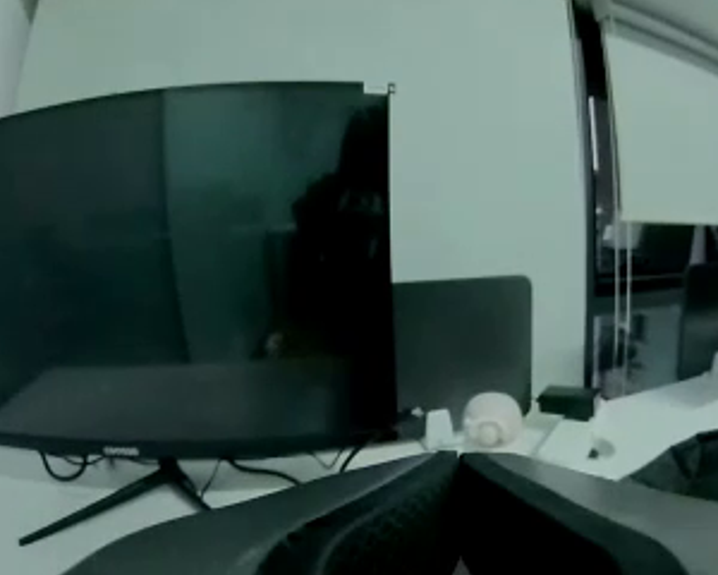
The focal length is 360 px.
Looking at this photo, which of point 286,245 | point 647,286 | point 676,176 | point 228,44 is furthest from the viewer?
point 647,286

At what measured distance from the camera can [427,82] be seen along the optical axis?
0.65 m

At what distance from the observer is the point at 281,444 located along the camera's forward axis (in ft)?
1.22

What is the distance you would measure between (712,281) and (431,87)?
2.266ft

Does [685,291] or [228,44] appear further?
[228,44]

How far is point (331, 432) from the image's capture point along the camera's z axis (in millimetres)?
371

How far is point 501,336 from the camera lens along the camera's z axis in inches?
19.79

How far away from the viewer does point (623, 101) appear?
0.71 metres

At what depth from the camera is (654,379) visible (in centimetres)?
90.4

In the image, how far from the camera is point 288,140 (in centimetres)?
31.8

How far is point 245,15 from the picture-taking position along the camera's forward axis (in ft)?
2.02

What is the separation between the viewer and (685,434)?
38.7cm

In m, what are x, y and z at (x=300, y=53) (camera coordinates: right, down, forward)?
(-0.128, -0.440, 0.630)

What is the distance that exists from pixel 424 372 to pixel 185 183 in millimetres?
376

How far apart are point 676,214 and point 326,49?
98.6 cm

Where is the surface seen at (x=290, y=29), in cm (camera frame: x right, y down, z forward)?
(-15.2, -49.1, 62.4)

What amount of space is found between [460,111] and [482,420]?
587mm

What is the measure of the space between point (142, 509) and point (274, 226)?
39.0 cm

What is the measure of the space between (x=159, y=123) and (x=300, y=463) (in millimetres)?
451

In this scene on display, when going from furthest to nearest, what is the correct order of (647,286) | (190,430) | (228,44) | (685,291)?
(647,286) > (228,44) > (685,291) > (190,430)

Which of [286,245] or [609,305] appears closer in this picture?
[286,245]

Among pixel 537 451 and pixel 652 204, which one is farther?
pixel 652 204

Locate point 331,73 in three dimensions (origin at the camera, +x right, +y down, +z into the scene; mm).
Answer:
(-66, -404, 637)
